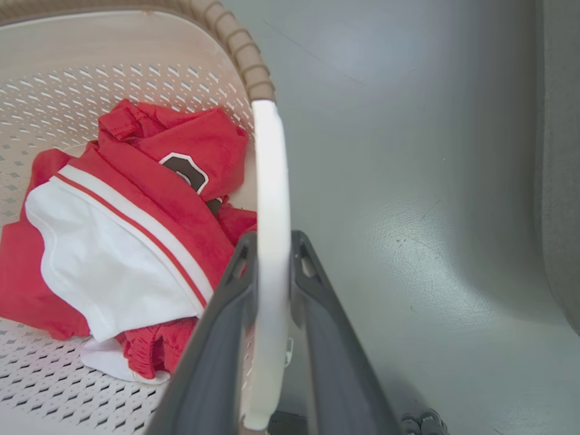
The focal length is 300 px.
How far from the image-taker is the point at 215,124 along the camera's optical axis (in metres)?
0.203

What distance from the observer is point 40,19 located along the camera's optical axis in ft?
0.422

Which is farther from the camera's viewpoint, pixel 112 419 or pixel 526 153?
pixel 526 153

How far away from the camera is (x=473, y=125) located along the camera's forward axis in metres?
0.261

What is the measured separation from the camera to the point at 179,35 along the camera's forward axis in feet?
0.444

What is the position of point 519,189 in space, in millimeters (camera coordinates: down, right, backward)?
(-23, 191, -261)

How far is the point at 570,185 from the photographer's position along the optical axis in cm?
19.9

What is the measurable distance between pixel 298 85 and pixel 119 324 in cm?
24.5

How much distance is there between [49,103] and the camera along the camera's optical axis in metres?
0.192

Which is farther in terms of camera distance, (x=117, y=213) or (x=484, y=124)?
(x=484, y=124)

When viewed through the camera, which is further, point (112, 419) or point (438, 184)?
point (438, 184)

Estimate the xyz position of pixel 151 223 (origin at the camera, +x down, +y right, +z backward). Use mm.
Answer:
(4, -86, -176)

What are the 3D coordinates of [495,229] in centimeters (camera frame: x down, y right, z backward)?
(1.0, 16.9, -25.9)

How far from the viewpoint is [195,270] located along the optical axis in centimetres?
18.2

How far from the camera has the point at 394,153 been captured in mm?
262

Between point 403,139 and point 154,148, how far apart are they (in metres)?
0.201

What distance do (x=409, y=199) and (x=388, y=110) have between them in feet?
0.257

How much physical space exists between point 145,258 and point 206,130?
0.095 meters

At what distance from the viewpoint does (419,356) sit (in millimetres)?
274

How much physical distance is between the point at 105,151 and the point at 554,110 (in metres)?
0.320

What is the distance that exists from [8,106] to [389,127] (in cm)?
29.1
